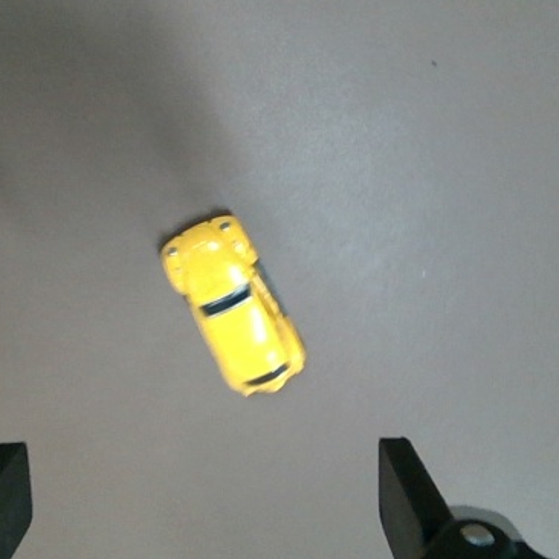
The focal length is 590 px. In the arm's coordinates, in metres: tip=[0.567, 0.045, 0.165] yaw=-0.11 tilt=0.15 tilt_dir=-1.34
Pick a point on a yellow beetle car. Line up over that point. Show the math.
Yellow beetle car: pixel (213, 266)
Going straight down, the gripper lands at: (206, 281)
Error right in the image ~ 0.004 m
Error up in the image ~ 0.008 m
Image right, in the arm's axes = (cos(yaw), sin(yaw)) = (cos(-0.11), sin(-0.11)) = (0.994, -0.110)
Image up, in the arm's axes = (-sin(yaw), cos(yaw)) = (0.110, 0.994)
Move = error right * image right + error up * image up = 0.004 * (0.994, -0.110) + 0.008 * (0.110, 0.994) = (0.005, 0.008) m
Target = tip + move = (0.567, 0.045) + (0.005, 0.008) = (0.572, 0.053) m
Length of the move = sqrt(0.005**2 + 0.008**2) = 0.009 m
Lined up already (within 0.02 m)? 0.009 < 0.02, so yes
